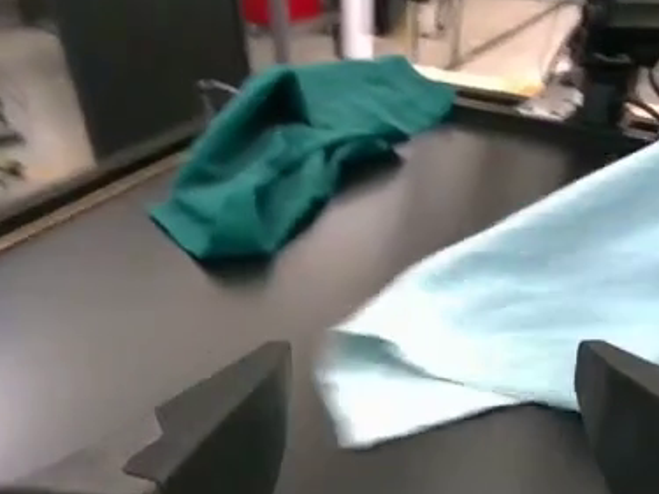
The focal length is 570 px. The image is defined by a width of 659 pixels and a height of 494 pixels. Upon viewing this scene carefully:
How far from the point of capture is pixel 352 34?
3590mm

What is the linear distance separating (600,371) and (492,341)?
0.851ft

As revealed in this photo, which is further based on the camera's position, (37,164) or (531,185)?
(37,164)

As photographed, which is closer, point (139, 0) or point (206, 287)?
point (206, 287)

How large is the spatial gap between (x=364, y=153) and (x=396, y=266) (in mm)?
186

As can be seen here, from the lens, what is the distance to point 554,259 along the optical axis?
34.6cm

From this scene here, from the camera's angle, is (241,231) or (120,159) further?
(120,159)

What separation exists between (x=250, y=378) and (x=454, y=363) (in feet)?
0.867

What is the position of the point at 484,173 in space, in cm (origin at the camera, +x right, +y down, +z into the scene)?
(15.5, -7.4, 55.8)

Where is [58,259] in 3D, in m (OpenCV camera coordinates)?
(-0.207, 0.010, 0.459)

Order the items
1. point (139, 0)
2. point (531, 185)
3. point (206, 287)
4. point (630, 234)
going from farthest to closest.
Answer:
point (139, 0), point (531, 185), point (206, 287), point (630, 234)

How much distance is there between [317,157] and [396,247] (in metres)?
0.129

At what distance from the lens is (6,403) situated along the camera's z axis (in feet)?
1.108

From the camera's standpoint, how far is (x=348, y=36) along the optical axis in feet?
11.820

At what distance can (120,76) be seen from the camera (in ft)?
5.802

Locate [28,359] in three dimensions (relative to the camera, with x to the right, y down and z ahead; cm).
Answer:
(-18.4, 7.0, 36.7)

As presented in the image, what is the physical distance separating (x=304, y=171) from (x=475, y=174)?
17.2cm

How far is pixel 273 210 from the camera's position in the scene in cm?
47.6

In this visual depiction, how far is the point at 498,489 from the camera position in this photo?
0.269 m

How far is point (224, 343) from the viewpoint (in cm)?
37.0

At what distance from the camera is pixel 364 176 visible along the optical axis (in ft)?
1.849

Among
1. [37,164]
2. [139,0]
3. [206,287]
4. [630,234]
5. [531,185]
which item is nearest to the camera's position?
[630,234]

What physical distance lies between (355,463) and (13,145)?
3198 mm
